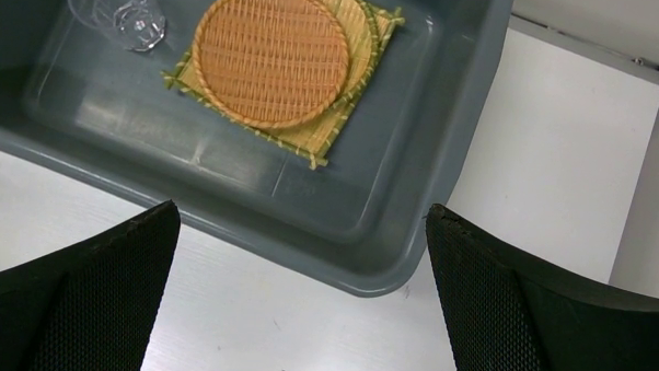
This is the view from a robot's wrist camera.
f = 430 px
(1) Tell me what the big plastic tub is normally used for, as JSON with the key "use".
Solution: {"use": "holding or carrying items"}
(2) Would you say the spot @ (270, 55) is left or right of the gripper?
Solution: left
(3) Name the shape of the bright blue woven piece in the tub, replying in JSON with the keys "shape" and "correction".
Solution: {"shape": "round", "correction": "The round woven piece is tan or orange-brown, not bright blue."}
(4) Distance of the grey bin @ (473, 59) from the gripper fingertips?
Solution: 0.314 metres
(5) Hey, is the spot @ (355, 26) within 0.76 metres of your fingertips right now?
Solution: yes
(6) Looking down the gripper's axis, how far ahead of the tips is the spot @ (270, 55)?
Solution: 0.335 metres
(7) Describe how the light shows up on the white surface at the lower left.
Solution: As a bright, glossy reflection
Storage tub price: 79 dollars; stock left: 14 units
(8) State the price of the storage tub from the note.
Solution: 79 dollars
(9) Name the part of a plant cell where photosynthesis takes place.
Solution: The chloroplast
